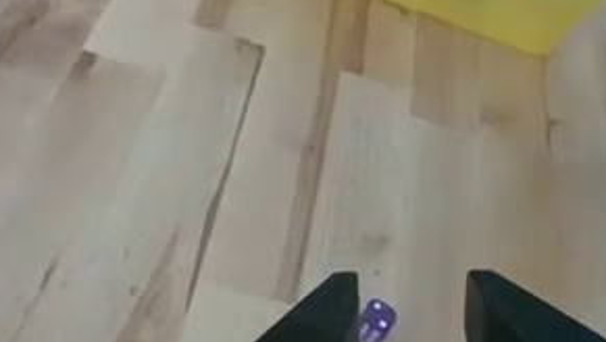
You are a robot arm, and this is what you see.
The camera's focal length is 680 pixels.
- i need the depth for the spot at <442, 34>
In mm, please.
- The spot at <442, 34> has a depth from the camera of 436 millimeters.
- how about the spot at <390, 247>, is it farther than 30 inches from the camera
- No
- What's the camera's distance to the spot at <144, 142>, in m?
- The camera sees the spot at <144, 142> at a depth of 0.324 meters.
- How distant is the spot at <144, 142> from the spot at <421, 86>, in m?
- Between the spot at <421, 86> and the spot at <144, 142>, the distance is 0.167 meters.
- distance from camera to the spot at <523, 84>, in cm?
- From the viewpoint of this photo, the spot at <523, 84> is 42.5 centimeters away.
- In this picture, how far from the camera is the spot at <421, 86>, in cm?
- The z-distance from the camera to the spot at <421, 86> is 39.9 centimeters.
